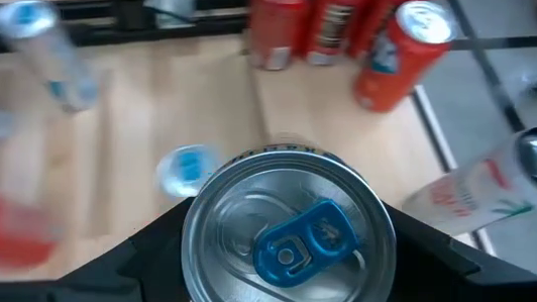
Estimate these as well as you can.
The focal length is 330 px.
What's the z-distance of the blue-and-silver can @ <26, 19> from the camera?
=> 31.9 centimeters
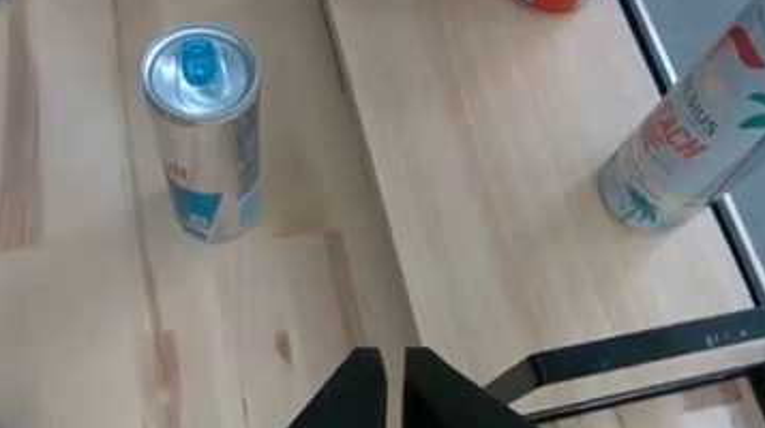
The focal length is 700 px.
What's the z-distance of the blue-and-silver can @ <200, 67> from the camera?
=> 31.1 centimeters
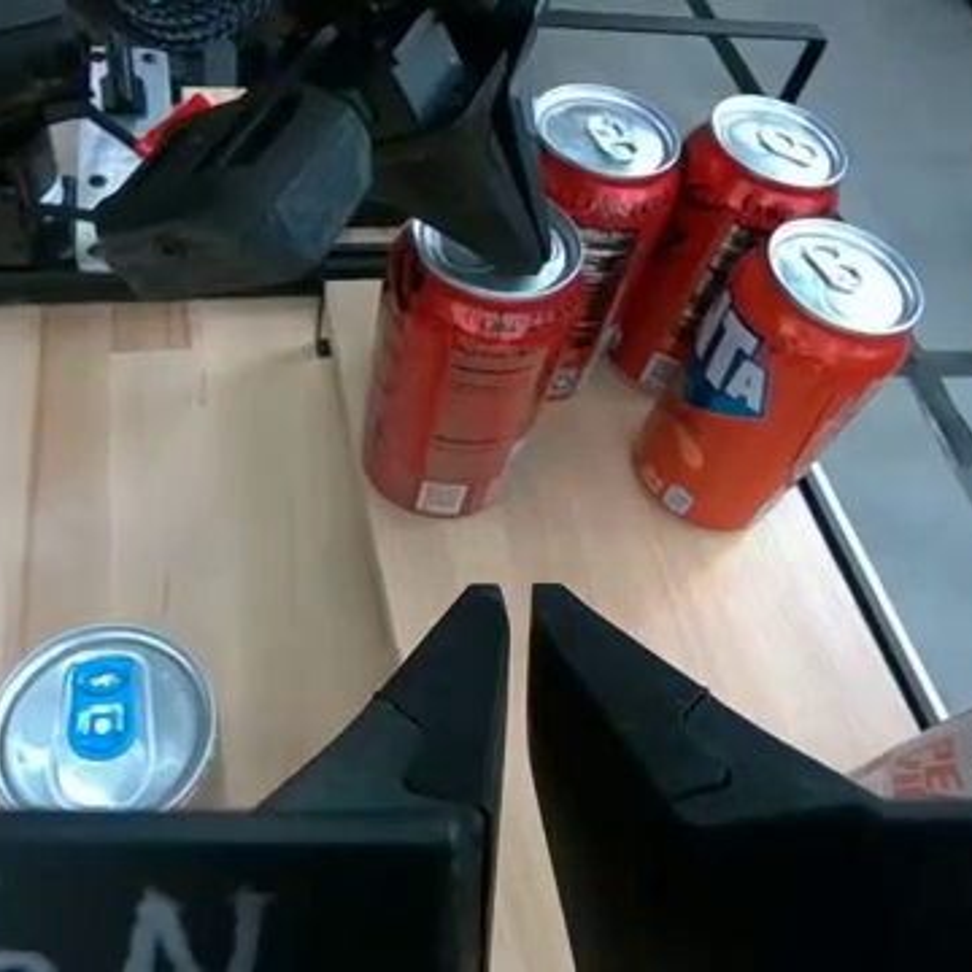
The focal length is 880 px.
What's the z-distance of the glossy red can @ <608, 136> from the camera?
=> 31.3 centimeters
